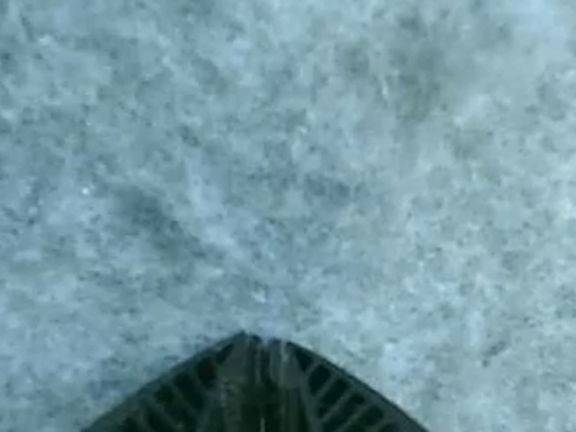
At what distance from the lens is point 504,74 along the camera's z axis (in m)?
0.12

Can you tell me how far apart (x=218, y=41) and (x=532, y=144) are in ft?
0.16

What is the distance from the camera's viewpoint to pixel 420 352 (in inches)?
4.71

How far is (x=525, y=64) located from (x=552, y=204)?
22 mm

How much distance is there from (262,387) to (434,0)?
6.1 centimetres

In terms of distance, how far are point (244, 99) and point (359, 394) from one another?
4.3 cm

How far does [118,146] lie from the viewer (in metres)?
0.11

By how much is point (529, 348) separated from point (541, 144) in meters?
0.03

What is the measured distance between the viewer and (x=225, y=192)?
11.2cm

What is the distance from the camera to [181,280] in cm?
11.3

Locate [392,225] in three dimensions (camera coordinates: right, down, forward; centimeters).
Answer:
(1.5, 0.1, 11.7)

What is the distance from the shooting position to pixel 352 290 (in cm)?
11.7

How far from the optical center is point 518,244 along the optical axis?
4.73 inches

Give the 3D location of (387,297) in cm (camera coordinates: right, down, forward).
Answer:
(1.5, 1.2, 11.8)

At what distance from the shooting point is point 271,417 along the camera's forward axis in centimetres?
11.3

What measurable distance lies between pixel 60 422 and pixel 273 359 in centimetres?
3.1

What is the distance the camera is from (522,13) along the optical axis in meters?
0.12

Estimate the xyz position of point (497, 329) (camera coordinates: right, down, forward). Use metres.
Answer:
(0.032, 0.017, 0.121)
